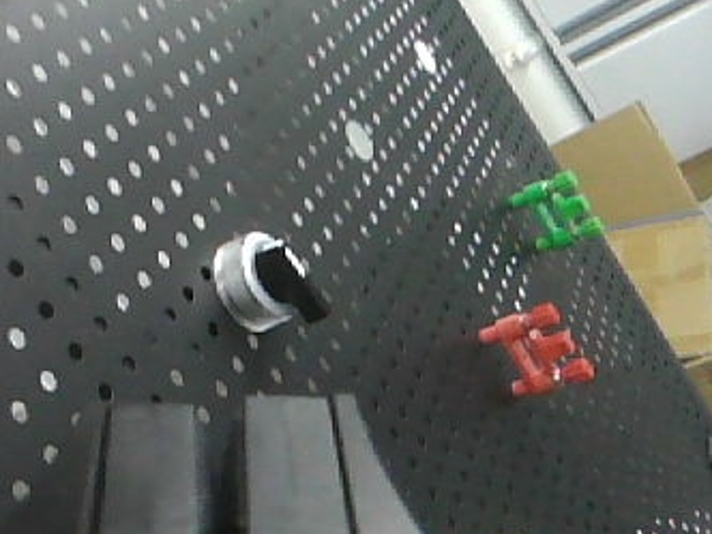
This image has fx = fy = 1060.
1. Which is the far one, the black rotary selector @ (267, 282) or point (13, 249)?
the black rotary selector @ (267, 282)
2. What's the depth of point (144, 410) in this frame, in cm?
10.1 cm
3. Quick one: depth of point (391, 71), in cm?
63.9 cm
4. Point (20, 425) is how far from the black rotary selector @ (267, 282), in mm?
131 mm
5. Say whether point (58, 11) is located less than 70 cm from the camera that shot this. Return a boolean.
true
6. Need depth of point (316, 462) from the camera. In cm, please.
9.6 cm
